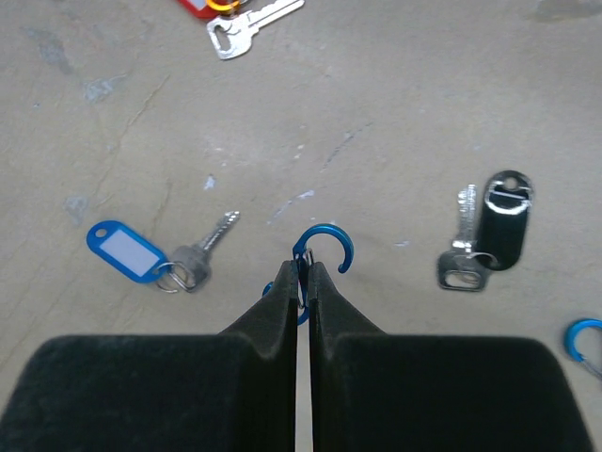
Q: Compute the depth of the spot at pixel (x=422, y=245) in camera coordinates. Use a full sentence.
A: Measured from the camera, the spot at pixel (x=422, y=245) is 18.7 centimeters away.
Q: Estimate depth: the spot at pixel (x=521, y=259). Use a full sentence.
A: From the lens, the spot at pixel (x=521, y=259) is about 18.0 centimeters away.
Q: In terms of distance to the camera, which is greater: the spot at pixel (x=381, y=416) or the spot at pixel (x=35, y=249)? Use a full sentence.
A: Between the spot at pixel (x=381, y=416) and the spot at pixel (x=35, y=249), the object deeper in the scene is the spot at pixel (x=35, y=249).
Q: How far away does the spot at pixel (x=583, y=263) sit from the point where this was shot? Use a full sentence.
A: Looking through the camera, the spot at pixel (x=583, y=263) is about 17.6 centimeters away.
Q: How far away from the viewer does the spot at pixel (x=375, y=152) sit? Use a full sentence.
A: In camera coordinates, the spot at pixel (x=375, y=152) has a depth of 18.9 centimeters.
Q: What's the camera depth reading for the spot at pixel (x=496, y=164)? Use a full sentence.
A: From the viewpoint of this photo, the spot at pixel (x=496, y=164) is 18.0 centimeters away.
